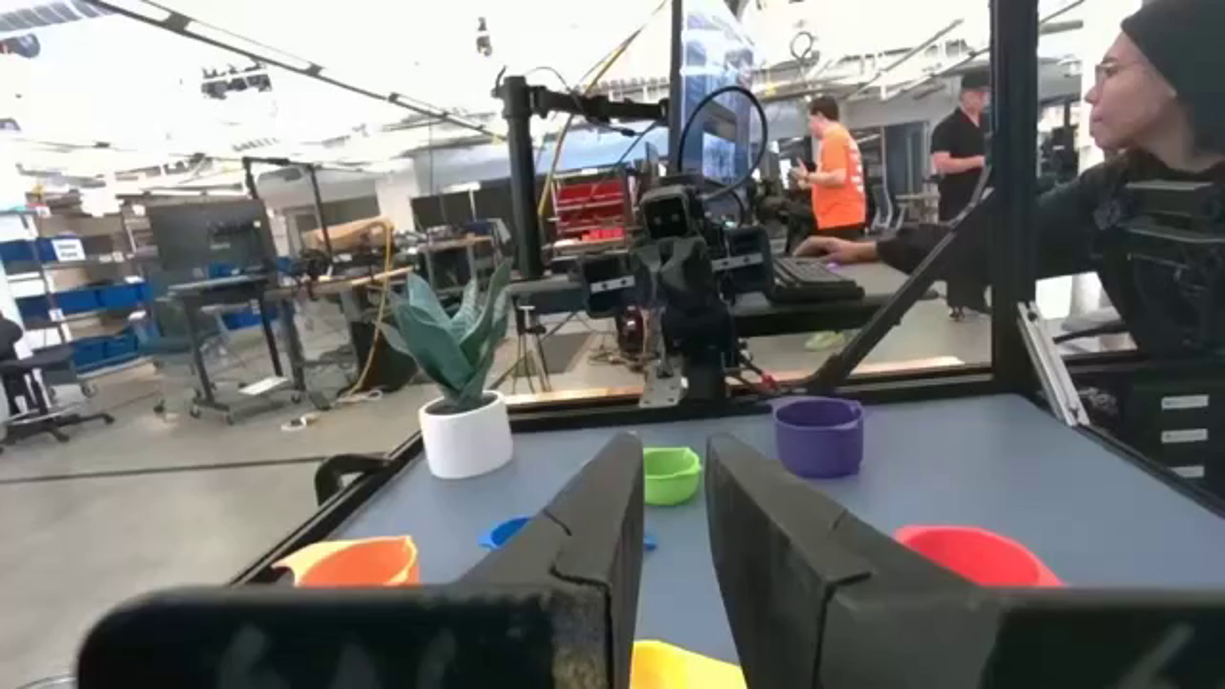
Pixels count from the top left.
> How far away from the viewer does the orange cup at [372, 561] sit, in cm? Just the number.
46
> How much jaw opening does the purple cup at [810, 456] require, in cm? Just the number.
8
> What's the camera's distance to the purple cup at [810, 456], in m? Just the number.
0.56
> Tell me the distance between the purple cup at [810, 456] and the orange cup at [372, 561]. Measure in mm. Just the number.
377
